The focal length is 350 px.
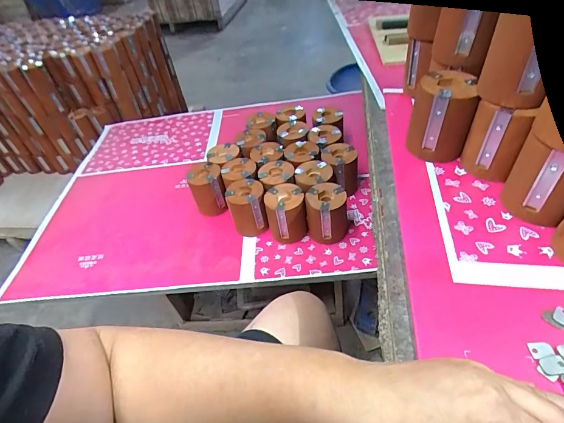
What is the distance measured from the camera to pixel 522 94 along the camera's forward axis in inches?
15.97

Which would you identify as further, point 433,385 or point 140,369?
point 140,369

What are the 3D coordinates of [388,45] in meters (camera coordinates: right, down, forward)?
(0.254, -0.396, 0.843)

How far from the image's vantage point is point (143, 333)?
0.857ft

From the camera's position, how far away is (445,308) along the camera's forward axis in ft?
1.155

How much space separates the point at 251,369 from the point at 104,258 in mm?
673

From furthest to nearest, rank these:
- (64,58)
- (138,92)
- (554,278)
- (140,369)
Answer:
(138,92), (64,58), (554,278), (140,369)

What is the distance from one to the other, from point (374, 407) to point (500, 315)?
0.782 feet

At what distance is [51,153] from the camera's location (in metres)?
1.558

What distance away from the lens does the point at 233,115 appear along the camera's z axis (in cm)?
119.3

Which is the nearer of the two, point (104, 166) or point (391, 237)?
point (391, 237)

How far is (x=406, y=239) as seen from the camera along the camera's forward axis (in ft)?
1.379

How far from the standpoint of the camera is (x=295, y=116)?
947mm

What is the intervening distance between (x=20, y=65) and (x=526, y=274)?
1.644 meters

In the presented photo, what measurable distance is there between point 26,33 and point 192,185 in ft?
4.585

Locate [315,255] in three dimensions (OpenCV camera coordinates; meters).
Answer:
(0.068, 0.089, 0.711)

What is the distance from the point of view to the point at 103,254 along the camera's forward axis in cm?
77.9

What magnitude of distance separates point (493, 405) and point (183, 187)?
33.75 inches

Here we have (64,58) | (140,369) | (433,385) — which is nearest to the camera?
(433,385)

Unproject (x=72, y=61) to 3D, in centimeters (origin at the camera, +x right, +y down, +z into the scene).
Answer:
(-77.6, -55.6, 130.7)

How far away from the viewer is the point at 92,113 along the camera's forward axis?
1406 mm

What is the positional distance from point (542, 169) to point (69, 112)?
5.109 feet

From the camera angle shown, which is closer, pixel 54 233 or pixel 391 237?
pixel 391 237
